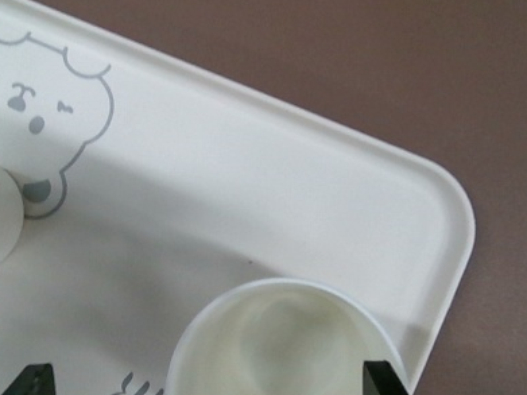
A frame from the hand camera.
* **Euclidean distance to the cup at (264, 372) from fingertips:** 0.088 meters.
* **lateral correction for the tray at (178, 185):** Left.
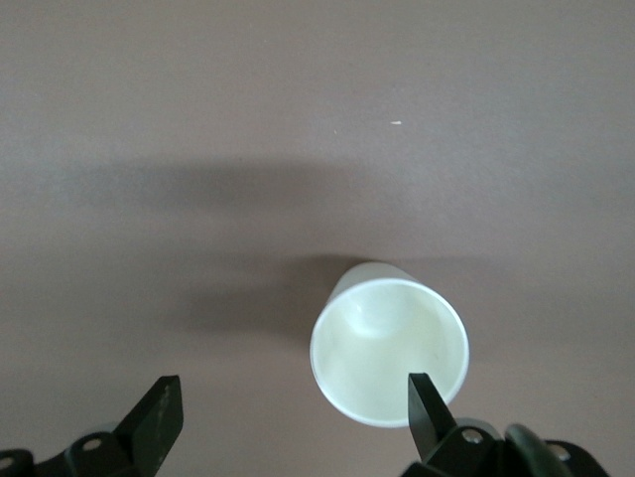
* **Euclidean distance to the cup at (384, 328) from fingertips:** 0.115 meters.
